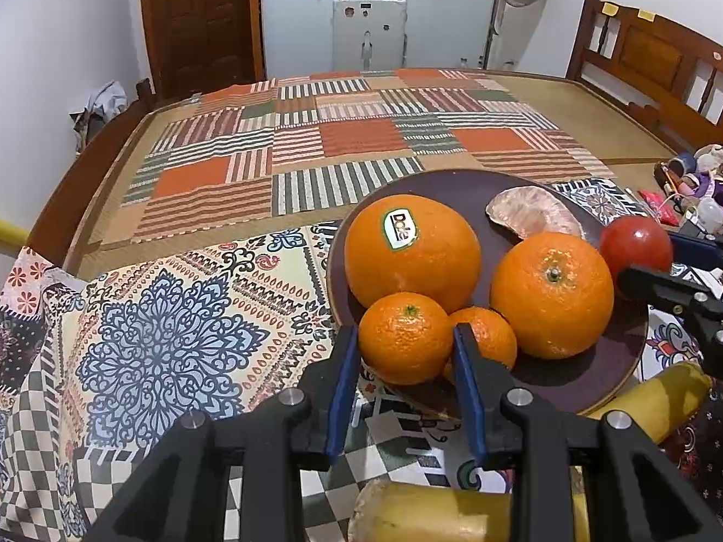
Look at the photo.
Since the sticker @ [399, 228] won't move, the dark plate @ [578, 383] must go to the left in the image to meet it.
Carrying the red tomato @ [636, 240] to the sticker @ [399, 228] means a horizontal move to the left in the frame.
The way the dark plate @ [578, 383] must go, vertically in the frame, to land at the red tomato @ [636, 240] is up.
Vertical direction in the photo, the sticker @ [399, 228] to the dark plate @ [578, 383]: down.
